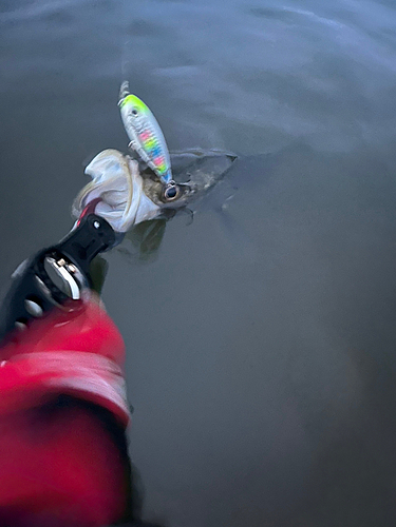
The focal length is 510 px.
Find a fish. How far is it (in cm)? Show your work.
Pixel: (146, 189)
Edge pixels: (74, 201), (232, 163)
Apparent span = √((232 - 74)² + (201 - 163)²) = 163 px
Physical span ≈ 14.7 cm
Depth = focal length · physical span / apparent span = 510 · 14.7 / 163 = 46.0 cm
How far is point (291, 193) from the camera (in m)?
0.505
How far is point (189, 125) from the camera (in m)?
0.559
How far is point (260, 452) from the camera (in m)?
0.361
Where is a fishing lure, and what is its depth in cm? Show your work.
Pixel: (145, 135)
Edge pixels: (121, 84), (171, 189)
Apparent span = √((171 - 121)² + (189 - 84)²) = 116 px
Physical span ≈ 10.3 cm
Depth = focal length · physical span / apparent span = 510 · 10.3 / 116 = 45.3 cm
